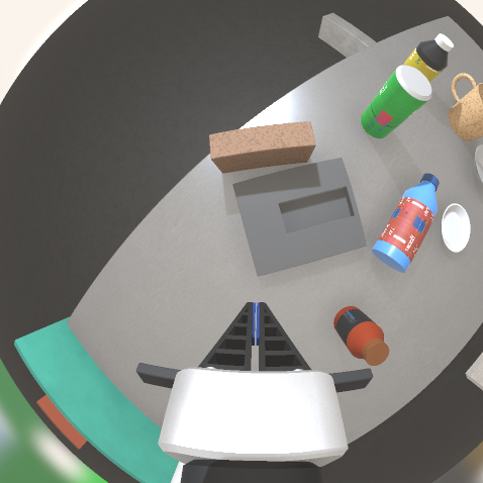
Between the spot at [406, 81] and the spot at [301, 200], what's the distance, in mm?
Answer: 211 millimeters
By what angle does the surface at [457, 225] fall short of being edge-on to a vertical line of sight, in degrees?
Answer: 88 degrees
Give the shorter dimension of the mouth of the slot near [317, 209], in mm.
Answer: 42 millimeters
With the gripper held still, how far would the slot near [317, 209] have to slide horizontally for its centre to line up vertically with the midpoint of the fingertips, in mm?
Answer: 106 millimeters
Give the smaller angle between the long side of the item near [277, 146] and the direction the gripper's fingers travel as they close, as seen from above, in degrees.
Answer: 9 degrees
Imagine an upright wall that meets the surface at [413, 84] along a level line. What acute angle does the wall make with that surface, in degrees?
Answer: 89 degrees
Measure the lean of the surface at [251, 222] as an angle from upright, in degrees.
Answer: 90 degrees
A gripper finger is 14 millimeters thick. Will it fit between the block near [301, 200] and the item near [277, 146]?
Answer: No
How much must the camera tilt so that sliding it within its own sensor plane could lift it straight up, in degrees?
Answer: 82 degrees
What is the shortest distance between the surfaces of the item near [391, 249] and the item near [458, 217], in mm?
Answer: 37 millimeters
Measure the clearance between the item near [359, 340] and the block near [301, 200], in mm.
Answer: 85 millimeters
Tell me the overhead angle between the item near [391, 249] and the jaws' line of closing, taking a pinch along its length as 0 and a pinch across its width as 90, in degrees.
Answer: 56 degrees
